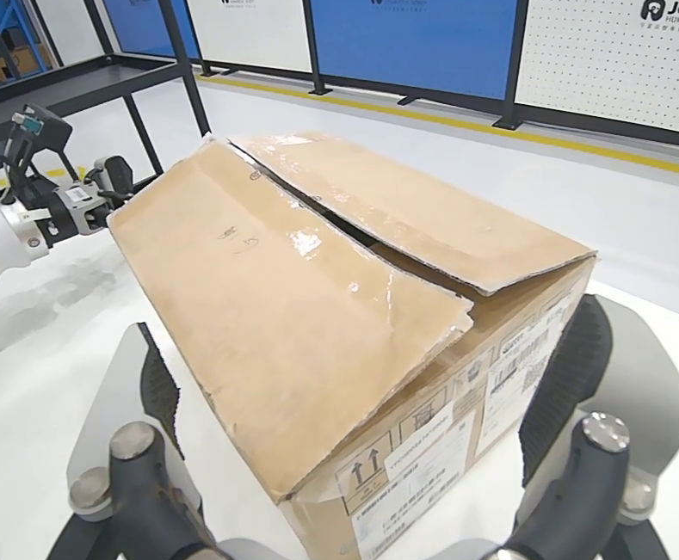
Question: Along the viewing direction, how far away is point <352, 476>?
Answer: Approximately 197 mm

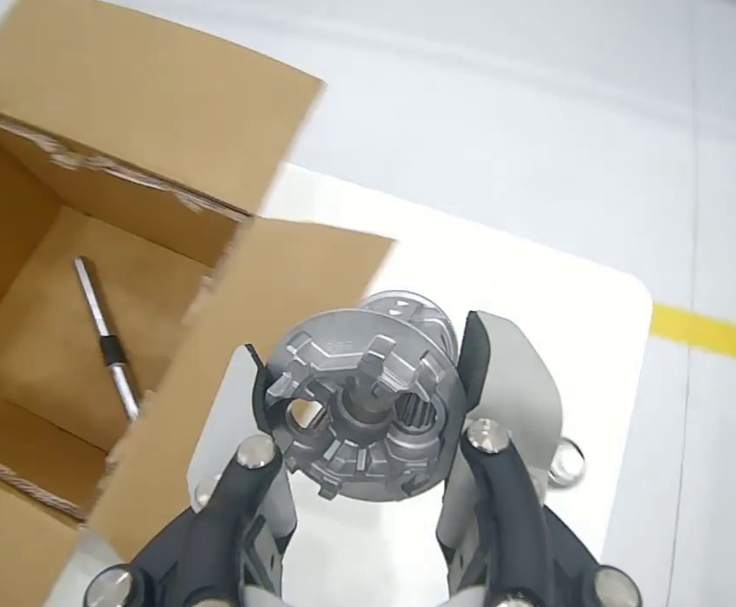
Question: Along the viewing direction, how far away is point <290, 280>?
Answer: Approximately 291 mm

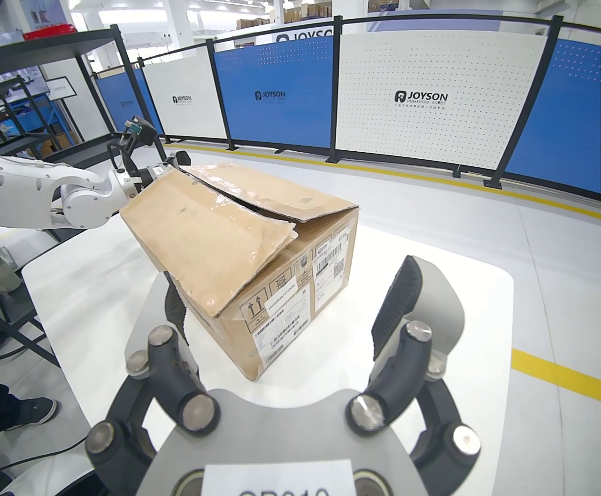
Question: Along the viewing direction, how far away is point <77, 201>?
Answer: Approximately 390 mm

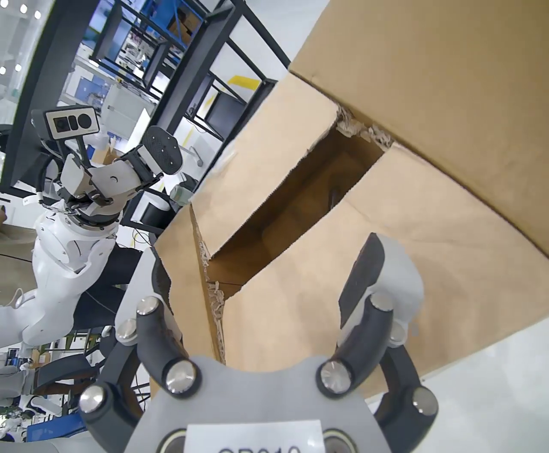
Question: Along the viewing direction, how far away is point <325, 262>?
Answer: Approximately 155 mm

